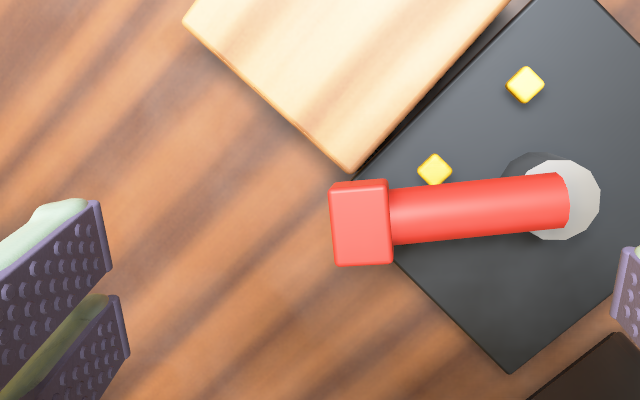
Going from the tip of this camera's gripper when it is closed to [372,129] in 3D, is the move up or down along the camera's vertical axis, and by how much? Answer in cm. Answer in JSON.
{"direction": "up", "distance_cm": 4.9}

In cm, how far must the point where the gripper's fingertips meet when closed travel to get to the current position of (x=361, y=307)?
14.6

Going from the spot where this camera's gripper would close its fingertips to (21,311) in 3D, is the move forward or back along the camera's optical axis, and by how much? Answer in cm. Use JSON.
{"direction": "back", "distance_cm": 3.3}

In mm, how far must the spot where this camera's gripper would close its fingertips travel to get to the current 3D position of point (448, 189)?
82

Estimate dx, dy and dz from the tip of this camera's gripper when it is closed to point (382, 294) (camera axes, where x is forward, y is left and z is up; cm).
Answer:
(13.9, -2.2, -2.8)

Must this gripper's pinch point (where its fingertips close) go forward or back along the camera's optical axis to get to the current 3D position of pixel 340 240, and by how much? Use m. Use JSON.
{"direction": "forward", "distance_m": 0.066}

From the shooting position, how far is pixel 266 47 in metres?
0.226

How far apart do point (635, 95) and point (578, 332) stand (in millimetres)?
113

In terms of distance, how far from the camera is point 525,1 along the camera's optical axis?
23.6cm

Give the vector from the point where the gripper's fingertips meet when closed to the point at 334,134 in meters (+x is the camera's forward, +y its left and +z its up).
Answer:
(0.098, 0.003, 0.047)

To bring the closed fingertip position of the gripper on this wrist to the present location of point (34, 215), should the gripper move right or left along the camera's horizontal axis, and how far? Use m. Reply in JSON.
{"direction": "left", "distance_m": 0.072}

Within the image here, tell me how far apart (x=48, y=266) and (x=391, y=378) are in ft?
0.687

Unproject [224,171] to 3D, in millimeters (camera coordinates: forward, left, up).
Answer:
(270, 48, 14)

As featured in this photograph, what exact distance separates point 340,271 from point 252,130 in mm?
83

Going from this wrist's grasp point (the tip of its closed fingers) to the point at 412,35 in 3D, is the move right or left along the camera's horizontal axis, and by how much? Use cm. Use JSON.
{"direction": "right", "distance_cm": 2.8}

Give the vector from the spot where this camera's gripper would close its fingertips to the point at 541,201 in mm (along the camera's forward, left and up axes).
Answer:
(64, -71, 19)

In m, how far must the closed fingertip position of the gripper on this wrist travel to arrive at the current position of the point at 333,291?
0.145

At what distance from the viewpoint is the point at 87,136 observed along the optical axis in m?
0.278

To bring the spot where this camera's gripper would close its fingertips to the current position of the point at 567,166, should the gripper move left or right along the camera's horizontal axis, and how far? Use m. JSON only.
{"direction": "right", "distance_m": 0.084}

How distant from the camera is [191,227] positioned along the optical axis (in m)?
0.278
